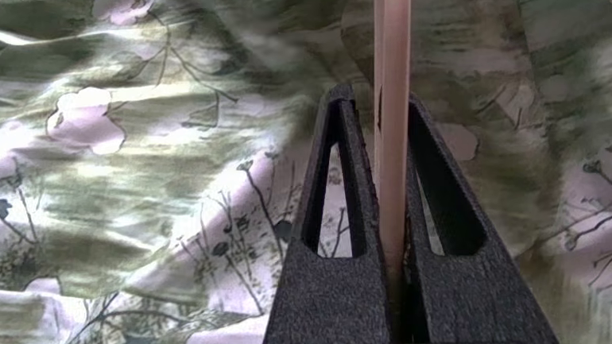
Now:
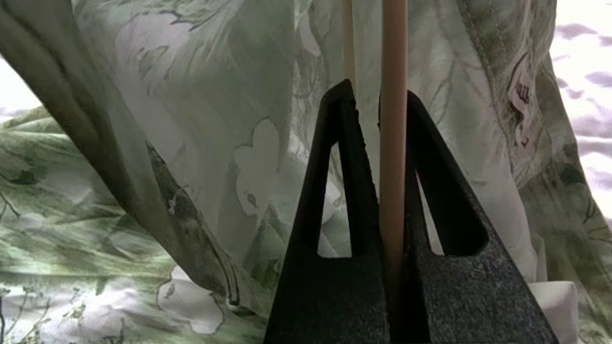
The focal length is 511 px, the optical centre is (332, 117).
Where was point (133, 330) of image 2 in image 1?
[30, 166]
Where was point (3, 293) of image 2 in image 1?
out of view
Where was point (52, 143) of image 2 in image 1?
out of view
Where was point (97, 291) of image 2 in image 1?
out of view
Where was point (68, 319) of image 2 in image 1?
out of view
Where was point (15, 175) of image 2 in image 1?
out of view
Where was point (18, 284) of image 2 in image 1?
out of view
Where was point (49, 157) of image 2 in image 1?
out of view
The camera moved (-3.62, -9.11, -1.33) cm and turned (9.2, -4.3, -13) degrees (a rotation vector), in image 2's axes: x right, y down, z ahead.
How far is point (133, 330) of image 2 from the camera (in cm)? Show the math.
In image 1: (30, 166)
Lens distortion: small
Corrected for the turn = (30, 166) rotated by (-9.2, 4.3, 13) degrees = (62, 182)
Shift in y = 182 - 330 = -148 px
Pixels from centre = 182 - 117 = 65 px
Depth = (focal length * move down - pixels from centre * move ahead) / shift = (511 * (-9.11) - 65 * (-1.33)) / (-148) = (-4655.21 - (-86.45)) / (-148) = -4568.76 / (-148) = 30.9 cm
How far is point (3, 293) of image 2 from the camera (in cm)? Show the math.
In image 1: out of view, so can't triangulate
Estimated depth: about 31.2 cm
